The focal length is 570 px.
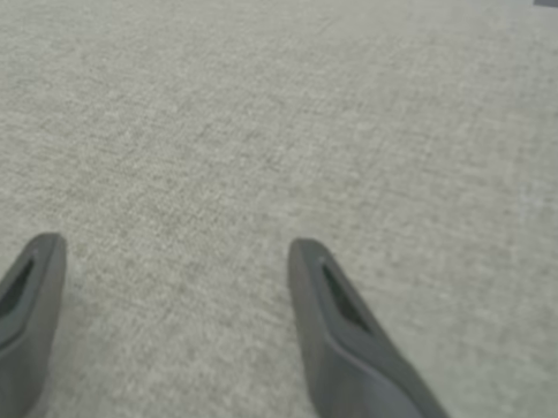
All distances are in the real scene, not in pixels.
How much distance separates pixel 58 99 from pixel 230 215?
7.7 cm

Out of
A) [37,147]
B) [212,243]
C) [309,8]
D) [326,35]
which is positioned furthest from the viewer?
[309,8]

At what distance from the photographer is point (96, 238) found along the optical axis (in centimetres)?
11.4

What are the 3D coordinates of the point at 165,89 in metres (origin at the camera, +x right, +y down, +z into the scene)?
(-0.033, -0.035, 0.162)

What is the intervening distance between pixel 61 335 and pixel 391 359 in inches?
2.18

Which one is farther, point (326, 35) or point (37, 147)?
point (326, 35)

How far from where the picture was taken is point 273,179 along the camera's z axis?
0.128m

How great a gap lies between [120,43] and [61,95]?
0.136 feet

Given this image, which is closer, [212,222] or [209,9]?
[212,222]

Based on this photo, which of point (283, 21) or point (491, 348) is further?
point (283, 21)

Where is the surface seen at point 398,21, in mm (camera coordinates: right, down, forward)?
(38, -62, 196)

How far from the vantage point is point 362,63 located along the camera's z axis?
173 millimetres

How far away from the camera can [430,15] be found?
0.647 ft

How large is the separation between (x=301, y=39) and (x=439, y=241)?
101 millimetres

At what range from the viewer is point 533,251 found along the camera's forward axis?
0.110m

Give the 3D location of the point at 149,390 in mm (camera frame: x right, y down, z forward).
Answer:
(-20, 29, 87)

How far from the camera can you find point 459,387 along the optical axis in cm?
8.9

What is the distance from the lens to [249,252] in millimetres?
110

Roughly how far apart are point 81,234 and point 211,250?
2.8 centimetres

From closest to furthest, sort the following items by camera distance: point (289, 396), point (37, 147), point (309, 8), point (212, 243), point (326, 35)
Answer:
point (289, 396) < point (212, 243) < point (37, 147) < point (326, 35) < point (309, 8)

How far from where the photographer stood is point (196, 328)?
0.096 meters

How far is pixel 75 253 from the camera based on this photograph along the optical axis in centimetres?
11.0
